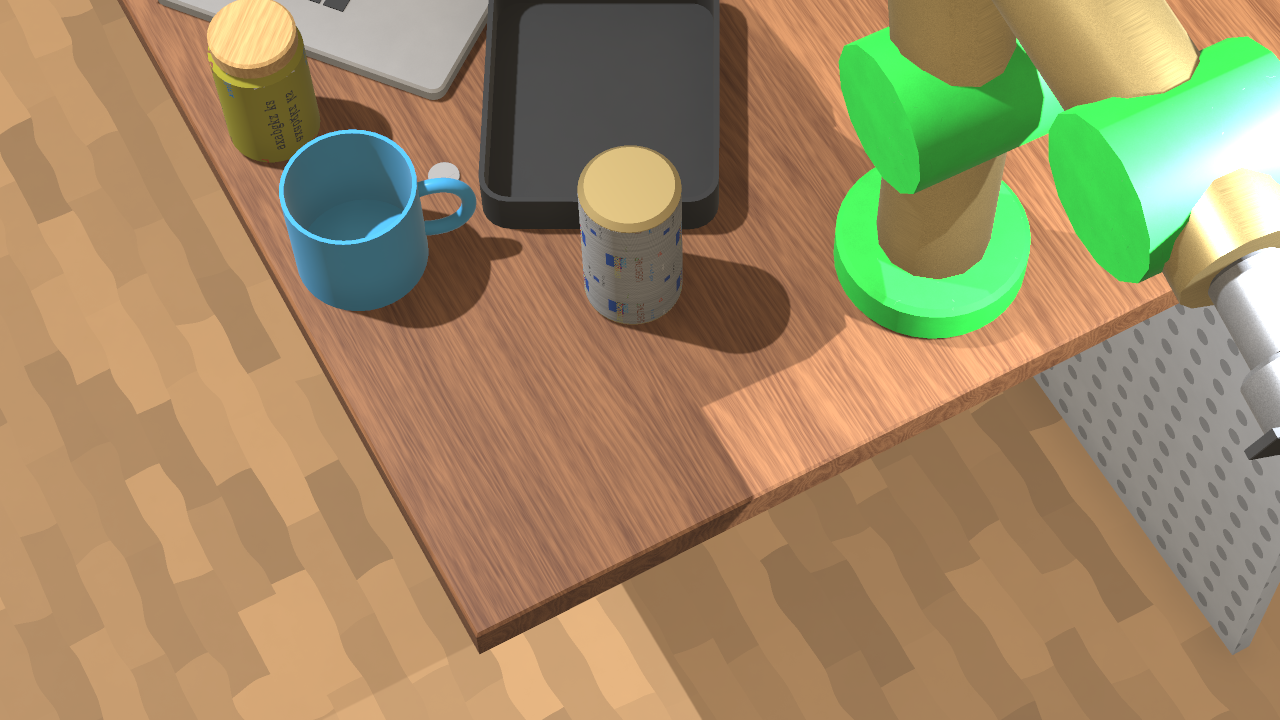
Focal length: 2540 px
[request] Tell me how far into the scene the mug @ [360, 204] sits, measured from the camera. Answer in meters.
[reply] About 1.74 meters.
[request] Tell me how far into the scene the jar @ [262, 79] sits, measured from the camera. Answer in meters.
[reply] About 1.68 meters.
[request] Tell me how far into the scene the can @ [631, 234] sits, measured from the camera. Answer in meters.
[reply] About 1.60 meters.
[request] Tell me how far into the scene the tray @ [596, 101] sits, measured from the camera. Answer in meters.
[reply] About 1.78 meters.
